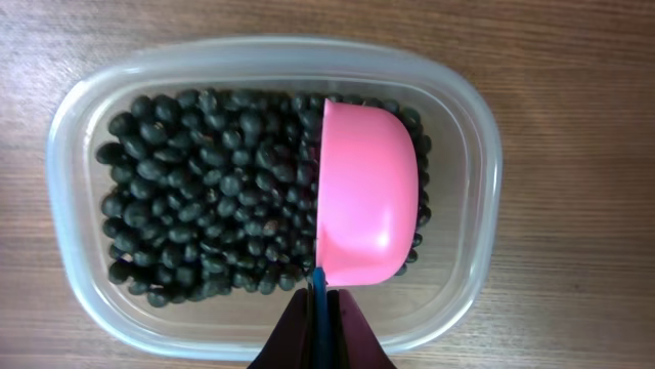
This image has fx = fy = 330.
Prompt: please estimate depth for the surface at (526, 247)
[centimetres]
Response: about 20.8 cm

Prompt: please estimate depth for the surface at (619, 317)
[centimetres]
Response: about 22.3 cm

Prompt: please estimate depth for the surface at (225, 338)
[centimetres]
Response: about 21.5 cm

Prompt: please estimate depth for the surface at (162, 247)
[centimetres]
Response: about 14.2 cm

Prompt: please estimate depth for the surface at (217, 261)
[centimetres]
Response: about 14.5 cm

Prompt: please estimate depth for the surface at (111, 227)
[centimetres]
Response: about 12.9 cm

